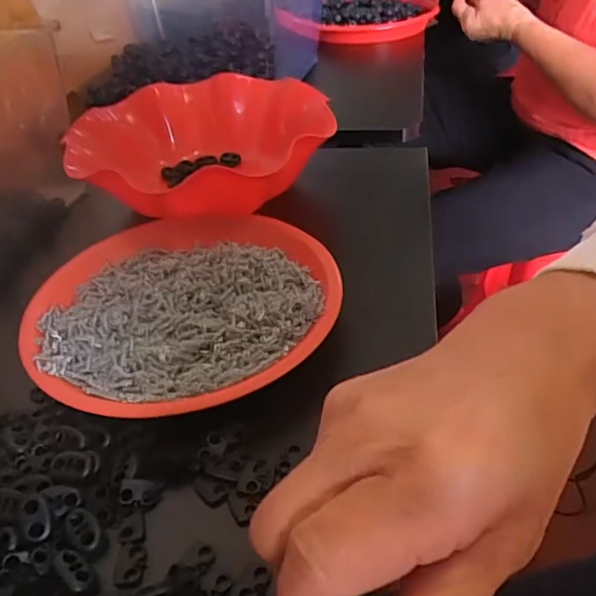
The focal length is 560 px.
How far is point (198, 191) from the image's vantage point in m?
0.407

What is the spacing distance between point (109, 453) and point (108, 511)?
30mm

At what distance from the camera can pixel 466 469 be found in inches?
5.66

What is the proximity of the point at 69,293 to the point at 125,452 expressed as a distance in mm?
142

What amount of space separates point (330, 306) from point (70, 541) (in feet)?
0.590

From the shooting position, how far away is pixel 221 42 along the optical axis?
28.29 inches

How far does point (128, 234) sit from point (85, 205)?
129 millimetres

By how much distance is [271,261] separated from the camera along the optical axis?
0.370m

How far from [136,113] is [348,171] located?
0.213 meters

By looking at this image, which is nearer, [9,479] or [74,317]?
[9,479]

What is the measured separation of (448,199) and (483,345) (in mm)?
767

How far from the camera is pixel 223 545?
0.813ft

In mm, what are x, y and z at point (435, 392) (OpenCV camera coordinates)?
(43, 30, 174)

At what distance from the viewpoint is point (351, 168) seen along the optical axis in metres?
0.544

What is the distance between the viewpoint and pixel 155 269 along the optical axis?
38.7 cm

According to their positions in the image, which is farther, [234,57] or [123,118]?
[234,57]

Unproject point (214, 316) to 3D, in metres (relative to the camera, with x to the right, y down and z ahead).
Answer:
(-0.053, 0.011, 0.349)

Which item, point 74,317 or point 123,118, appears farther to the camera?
point 123,118

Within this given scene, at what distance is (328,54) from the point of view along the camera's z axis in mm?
881

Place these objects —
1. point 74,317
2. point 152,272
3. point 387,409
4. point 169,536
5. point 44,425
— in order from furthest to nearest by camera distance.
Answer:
point 152,272, point 74,317, point 44,425, point 169,536, point 387,409

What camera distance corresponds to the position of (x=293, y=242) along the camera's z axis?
39.1 cm

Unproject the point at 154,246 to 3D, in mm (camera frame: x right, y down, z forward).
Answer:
(-107, -38, 412)

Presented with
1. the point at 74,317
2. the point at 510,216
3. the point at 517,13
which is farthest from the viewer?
the point at 510,216
